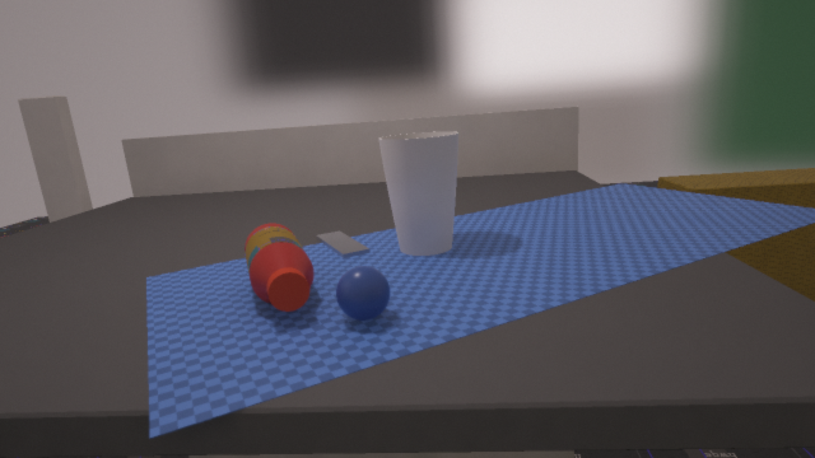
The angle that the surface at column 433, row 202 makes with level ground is 83 degrees.
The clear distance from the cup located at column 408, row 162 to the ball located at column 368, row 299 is 5.0 in.
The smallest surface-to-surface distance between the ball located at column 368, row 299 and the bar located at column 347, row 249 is 5.4 in.
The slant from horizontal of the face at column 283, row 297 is 90 degrees.
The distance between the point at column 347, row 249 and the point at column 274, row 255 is 6.0 in.
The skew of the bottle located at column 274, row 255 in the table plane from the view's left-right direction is 70 degrees.
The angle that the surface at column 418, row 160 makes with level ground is 85 degrees.
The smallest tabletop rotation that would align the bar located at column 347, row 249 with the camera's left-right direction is 63 degrees.
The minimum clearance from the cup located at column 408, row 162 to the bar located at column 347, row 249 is 1.2 in.
